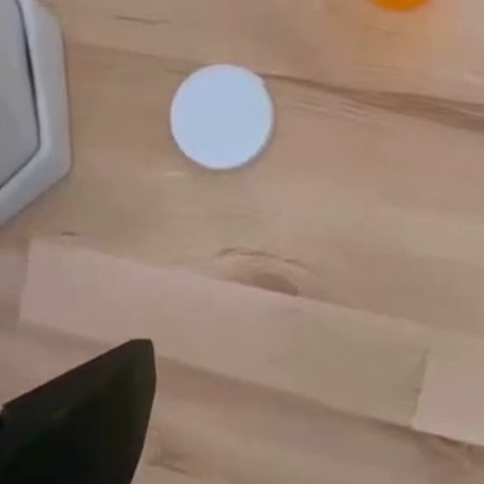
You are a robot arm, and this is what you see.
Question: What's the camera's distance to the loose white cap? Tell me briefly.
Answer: 24.6cm.

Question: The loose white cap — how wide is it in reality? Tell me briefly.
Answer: Probably around 4.6cm.

